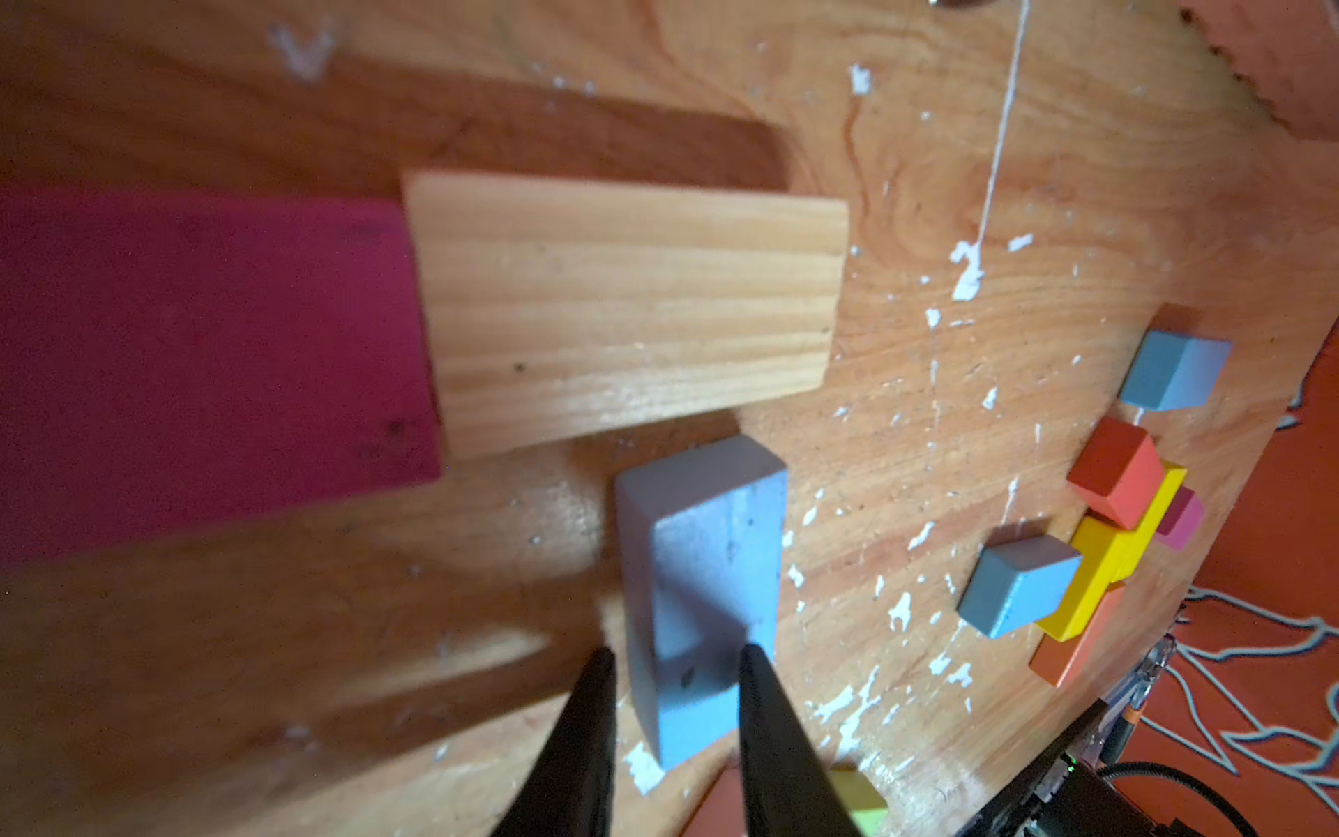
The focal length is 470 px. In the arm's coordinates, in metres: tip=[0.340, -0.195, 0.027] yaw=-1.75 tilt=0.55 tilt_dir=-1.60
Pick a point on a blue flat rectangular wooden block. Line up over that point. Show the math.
Blue flat rectangular wooden block: at (706, 572)
Spot straight below the gripper: (677, 670)
Offset right in the image ≈ 0.002 m
Offset up in the image ≈ 0.027 m
Image right, in the arm's axes = (cos(yaw), sin(yaw)) = (cos(-1.75), sin(-1.75)) = (-0.178, -0.984)
Image up, in the arm's axes = (-sin(yaw), cos(yaw)) = (0.984, -0.178)
Move = offset right × image right + offset up × image up = 0.002 × (-0.178, -0.984) + 0.027 × (0.984, -0.178) = (0.026, -0.007) m
New position = tip + move = (0.340, -0.195) + (0.026, -0.007) = (0.366, -0.202) m
Length of the move = √(0.026² + (-0.007)²) = 0.027 m
Lined up before the move (within 0.02 m)? 0.027 ≥ 0.02, so no
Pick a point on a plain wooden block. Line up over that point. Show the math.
Plain wooden block: at (622, 310)
Spot straight below the gripper: (677, 670)
Offset right in the image ≈ -0.012 m
Offset up in the image ≈ 0.071 m
Image right, in the arm's axes = (cos(yaw), sin(yaw)) = (cos(-1.75), sin(-1.75)) = (-0.178, -0.984)
Image up, in the arm's axes = (-sin(yaw), cos(yaw)) = (0.984, -0.178)
Move = offset right × image right + offset up × image up = -0.012 × (-0.178, -0.984) + 0.071 × (0.984, -0.178) = (0.072, -0.001) m
New position = tip + move = (0.340, -0.195) + (0.072, -0.001) = (0.412, -0.196) m
Length of the move = √(0.072² + (-0.001)²) = 0.072 m
Lined up before the move (within 0.02 m)? 0.072 ≥ 0.02, so no
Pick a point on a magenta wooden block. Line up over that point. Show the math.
Magenta wooden block: at (203, 362)
Spot straight below the gripper: (677, 670)
Offset right in the image ≈ -0.050 m
Offset up in the image ≈ 0.071 m
Image right, in the arm's axes = (cos(yaw), sin(yaw)) = (cos(-1.75), sin(-1.75)) = (-0.178, -0.984)
Image up, in the arm's axes = (-sin(yaw), cos(yaw)) = (0.984, -0.178)
Move = offset right × image right + offset up × image up = -0.050 × (-0.178, -0.984) + 0.071 × (0.984, -0.178) = (0.079, 0.037) m
New position = tip + move = (0.340, -0.195) + (0.079, 0.037) = (0.419, -0.158) m
Length of the move = √(0.079² + 0.037²) = 0.087 m
Lined up before the move (within 0.02 m)? 0.087 ≥ 0.02, so no
